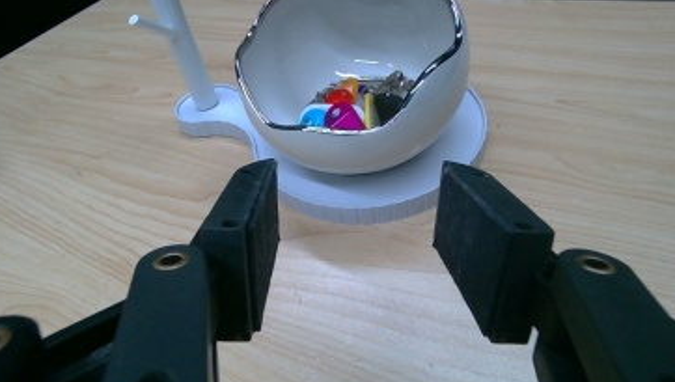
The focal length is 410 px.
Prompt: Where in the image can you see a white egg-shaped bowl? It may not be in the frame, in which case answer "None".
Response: 355,54

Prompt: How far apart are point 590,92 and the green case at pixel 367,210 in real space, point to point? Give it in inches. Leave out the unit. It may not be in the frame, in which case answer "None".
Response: None

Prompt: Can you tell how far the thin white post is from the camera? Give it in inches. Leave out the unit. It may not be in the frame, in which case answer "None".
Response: 11.1

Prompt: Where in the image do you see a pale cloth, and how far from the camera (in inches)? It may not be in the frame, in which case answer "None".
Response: None

